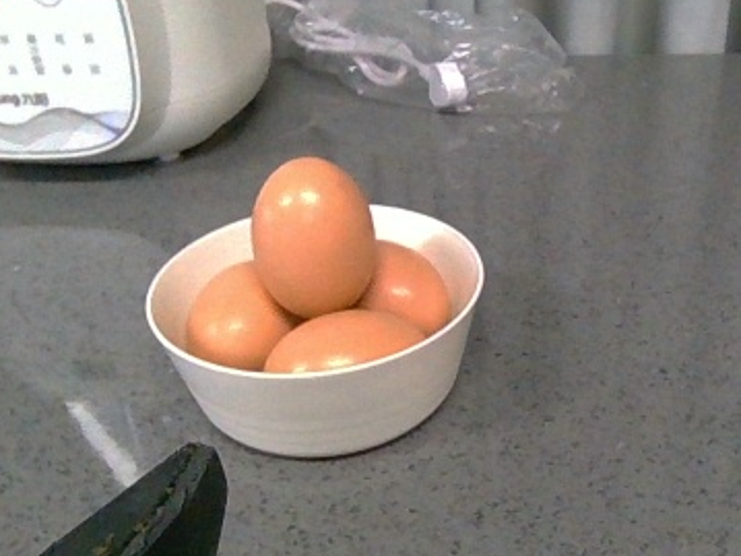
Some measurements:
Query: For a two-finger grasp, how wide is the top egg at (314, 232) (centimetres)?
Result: 4.0 cm
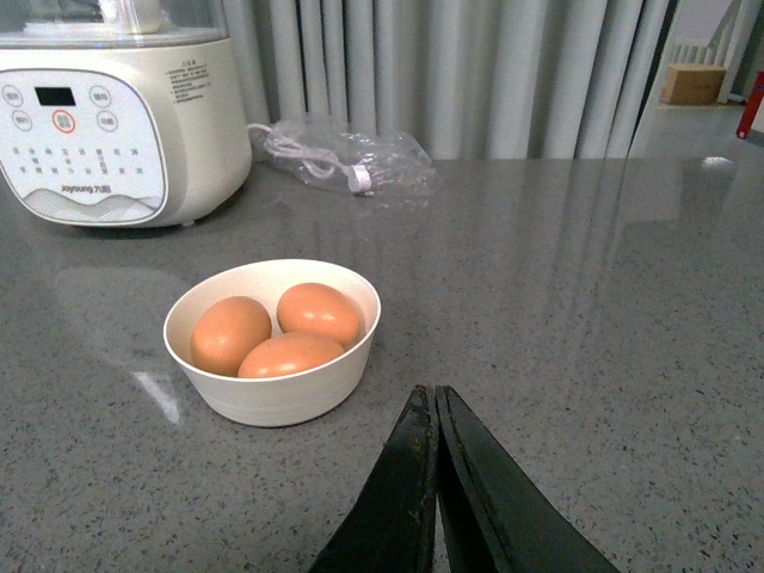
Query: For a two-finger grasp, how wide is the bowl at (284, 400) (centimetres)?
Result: 10.4 cm
